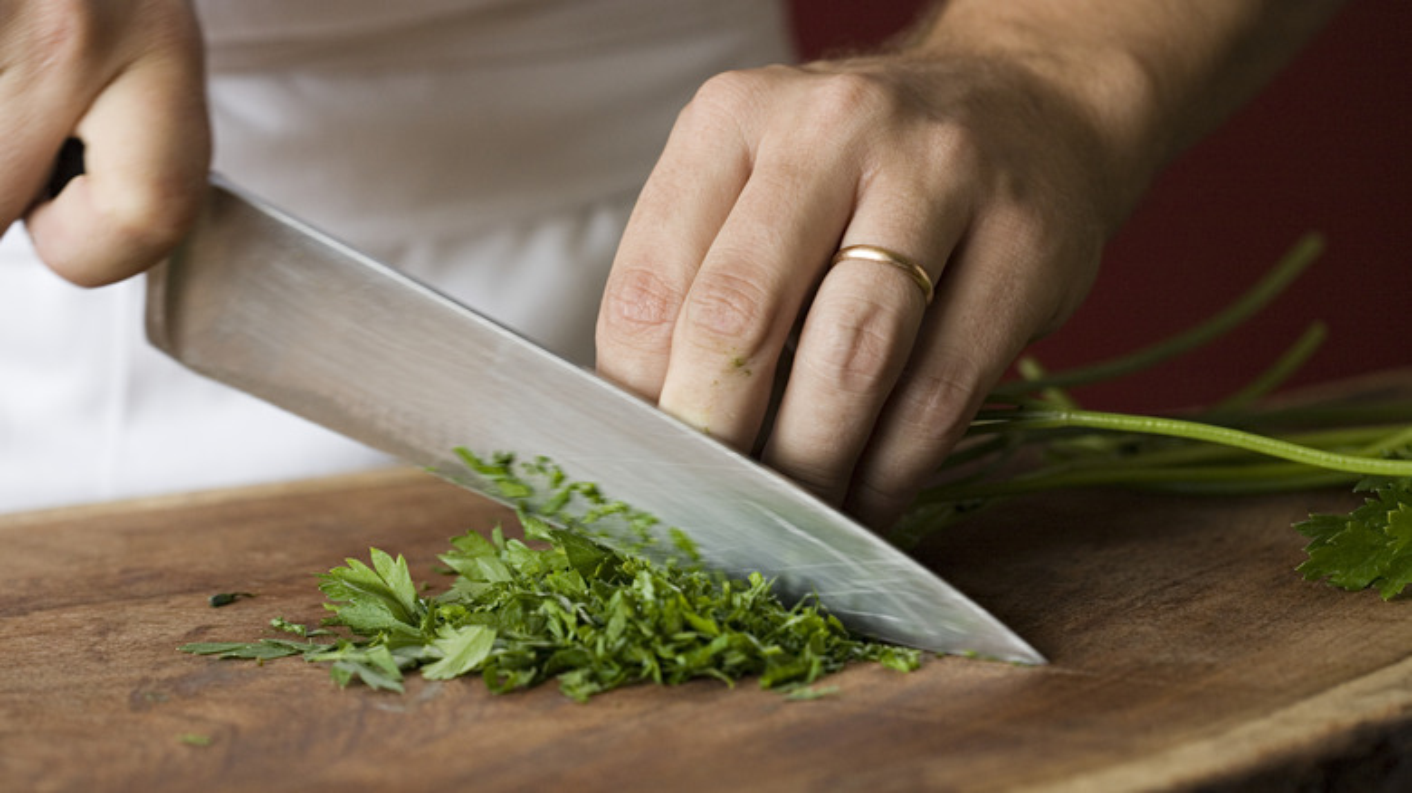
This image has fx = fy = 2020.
the gold wedding ring at x=893, y=261 ↔ the green herb pile at x=562, y=614 distance:
10.0 centimeters
the gold wedding ring long side:
2.1 centimeters
the green herb pile at x=562, y=614 end-to-end length:
14.9 centimeters
the gold wedding ring z-depth:
42.0 centimeters
